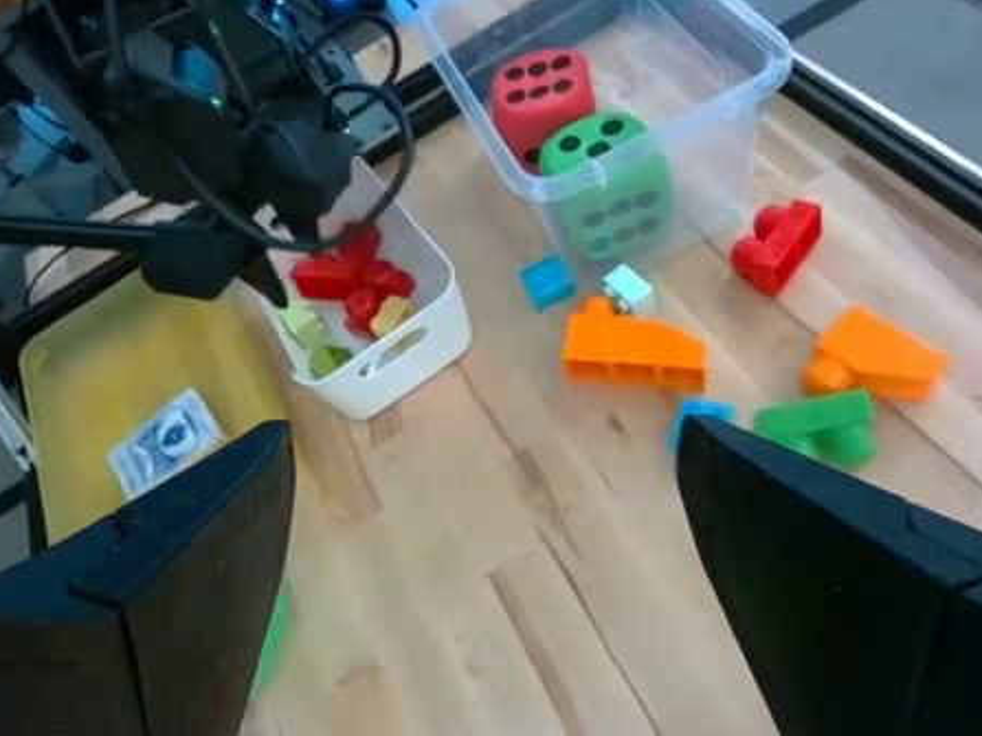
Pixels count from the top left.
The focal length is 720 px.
**Question:** In pixel coordinates, is x of the small blue block at pixel (548, 277) minus x of the red block at pixel (767, 253) negative or positive?
**Answer:** negative

**Question:** Reading the scene right to left like a line of text, which comes first, the green die at pixel (616, 216) or the red block at pixel (767, 253)?
**Answer:** the red block

